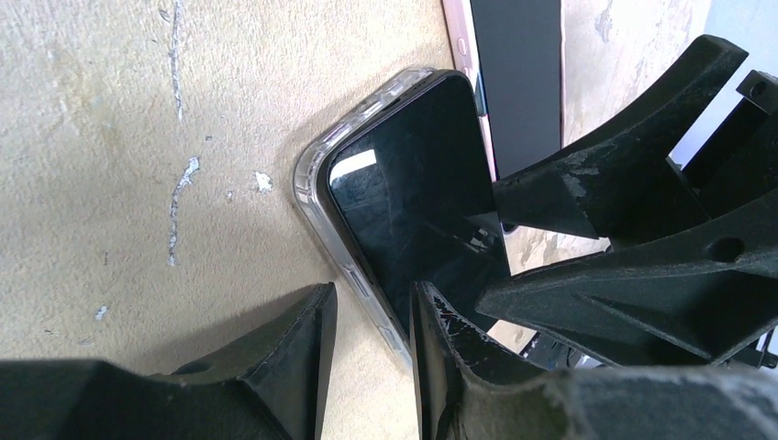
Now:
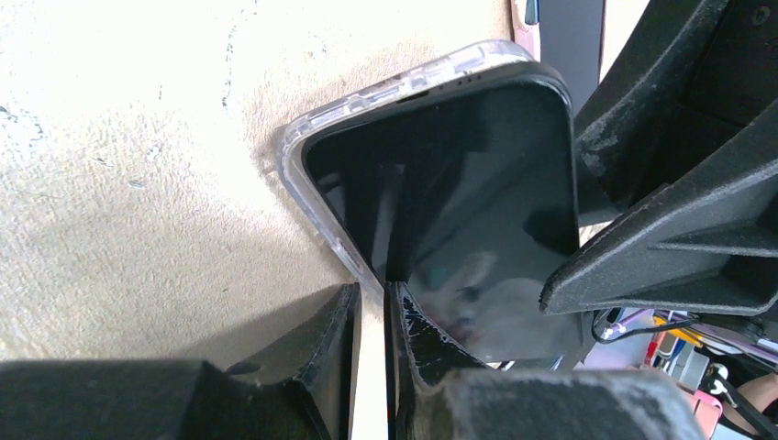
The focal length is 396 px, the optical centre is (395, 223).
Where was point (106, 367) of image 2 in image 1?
on the gripper
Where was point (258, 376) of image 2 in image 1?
on the gripper
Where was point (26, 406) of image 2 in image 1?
on the gripper
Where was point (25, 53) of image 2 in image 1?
out of view
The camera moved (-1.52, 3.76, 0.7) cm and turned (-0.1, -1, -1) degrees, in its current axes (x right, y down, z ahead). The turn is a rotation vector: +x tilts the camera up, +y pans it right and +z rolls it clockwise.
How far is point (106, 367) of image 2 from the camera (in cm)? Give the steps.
Match in image 1: it moves with the camera, so can't triangulate
Depth by eye ≈ 3.3 cm
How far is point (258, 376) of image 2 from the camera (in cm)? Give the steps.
Match in image 1: it moves with the camera, so can't triangulate
Depth by eye ≈ 6.6 cm
